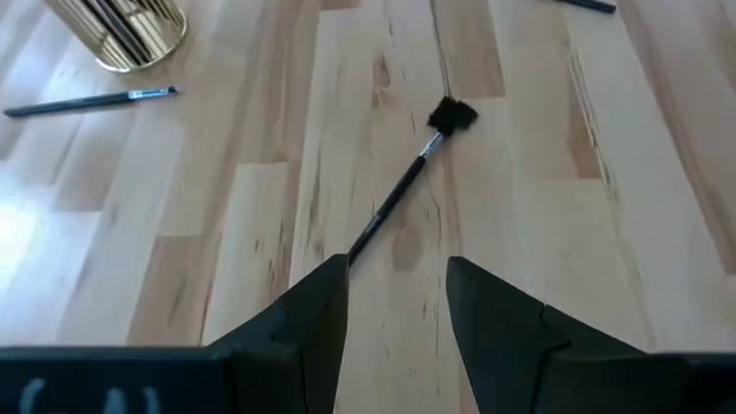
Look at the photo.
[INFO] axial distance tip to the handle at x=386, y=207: 0.108 m.
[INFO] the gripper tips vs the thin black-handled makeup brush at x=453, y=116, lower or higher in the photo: Lower.
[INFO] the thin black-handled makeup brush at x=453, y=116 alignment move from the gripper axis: 0.042 m to the right; 0.030 m up.
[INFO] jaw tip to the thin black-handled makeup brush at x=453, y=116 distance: 0.156 m.
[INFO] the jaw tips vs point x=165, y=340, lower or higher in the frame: Higher.
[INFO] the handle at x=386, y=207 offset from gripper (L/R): 0.001 m to the left.
